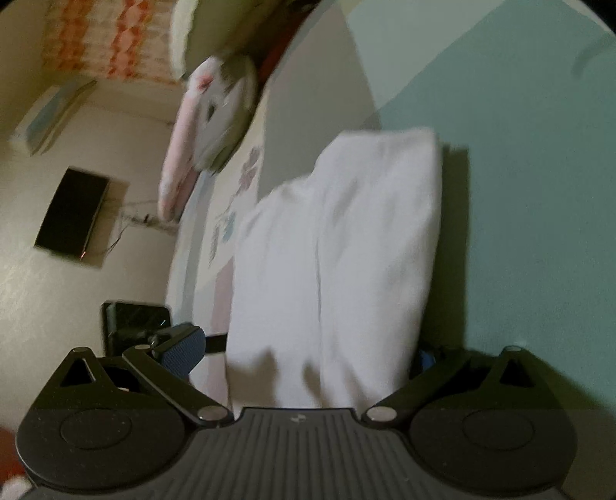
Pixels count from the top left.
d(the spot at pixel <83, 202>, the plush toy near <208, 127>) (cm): 175.5
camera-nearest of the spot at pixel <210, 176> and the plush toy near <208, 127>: plush toy near <208, 127>
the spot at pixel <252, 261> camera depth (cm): 26.6
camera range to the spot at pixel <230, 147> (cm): 64.7
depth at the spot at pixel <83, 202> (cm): 171.2
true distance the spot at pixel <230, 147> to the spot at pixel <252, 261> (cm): 48.8
